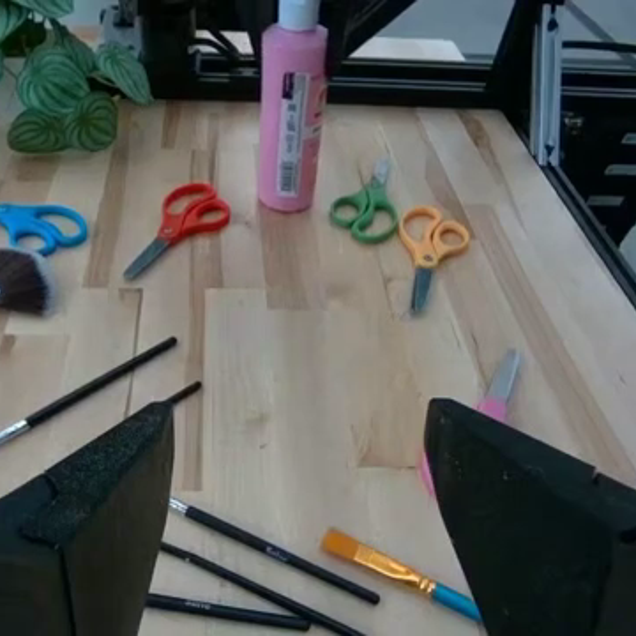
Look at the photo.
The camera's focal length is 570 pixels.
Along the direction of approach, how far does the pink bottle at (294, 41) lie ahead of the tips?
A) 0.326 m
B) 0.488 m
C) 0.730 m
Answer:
A
